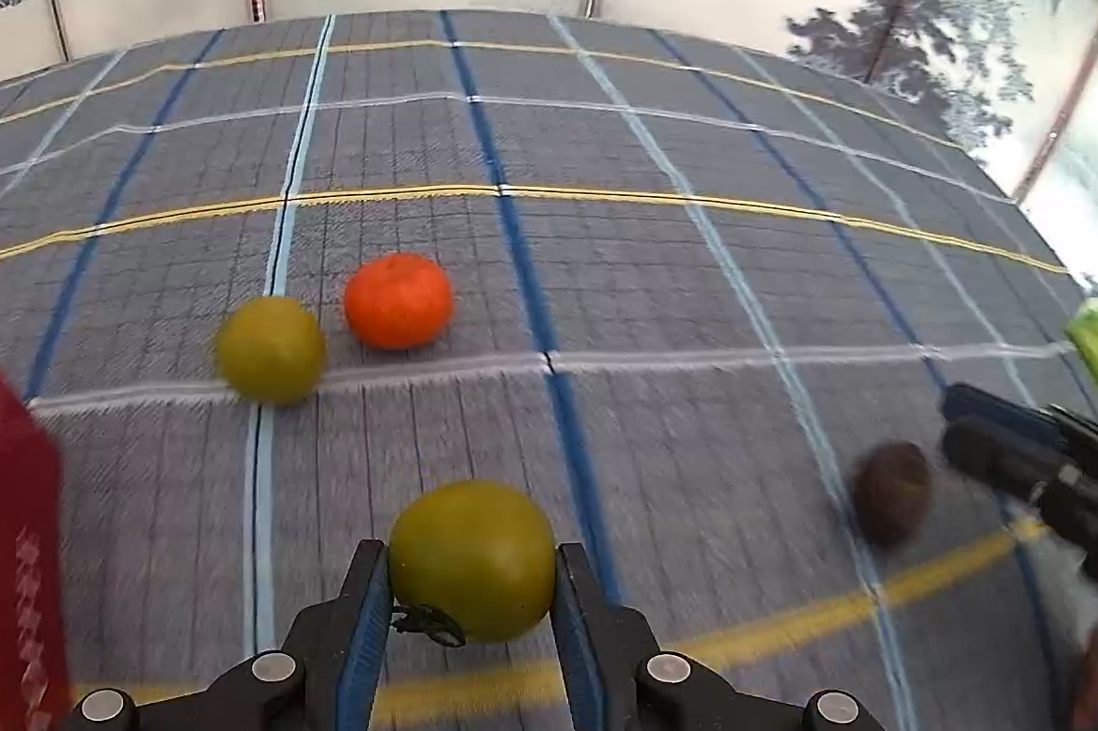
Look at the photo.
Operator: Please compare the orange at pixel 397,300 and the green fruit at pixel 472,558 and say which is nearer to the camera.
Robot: green fruit
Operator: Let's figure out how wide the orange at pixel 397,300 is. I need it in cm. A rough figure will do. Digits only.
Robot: 4
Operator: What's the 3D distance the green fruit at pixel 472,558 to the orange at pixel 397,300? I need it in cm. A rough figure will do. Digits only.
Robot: 11
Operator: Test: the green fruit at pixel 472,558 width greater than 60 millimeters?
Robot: nope
